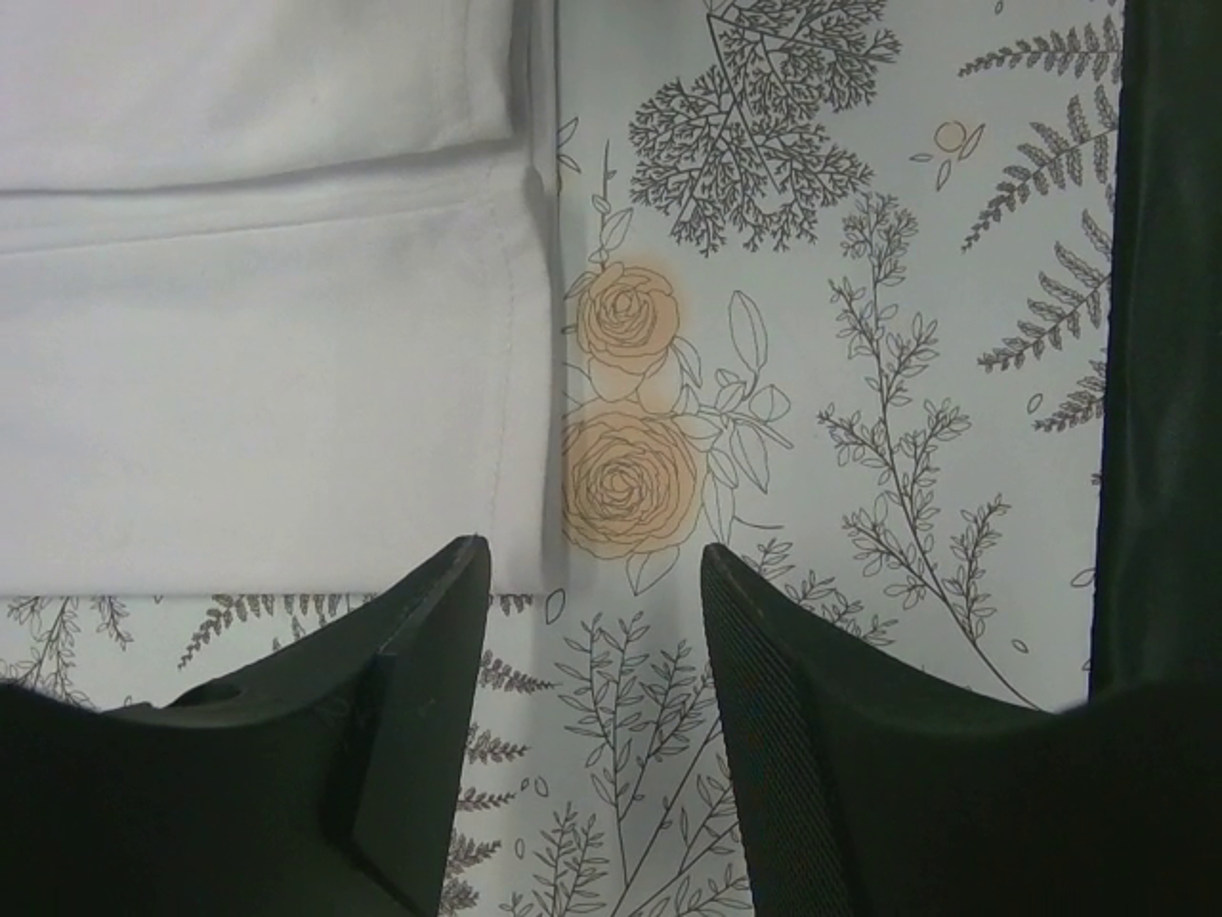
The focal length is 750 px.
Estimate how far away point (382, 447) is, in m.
0.196
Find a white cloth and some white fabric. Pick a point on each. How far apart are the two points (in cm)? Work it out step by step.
White cloth: at (277, 386), depth ~ 19.9 cm
White fabric: at (125, 94), depth ~ 20.7 cm
Difference across the image ~ 9.5 cm
Depth difference = 20.7 - 19.9 = 0.8 cm
Total distance = sqrt(difference across the image**2 + depth difference**2) = sqrt(9.5**2 + 0.8**2) = 9.5 cm
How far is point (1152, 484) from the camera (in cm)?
17.4
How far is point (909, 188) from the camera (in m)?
0.182
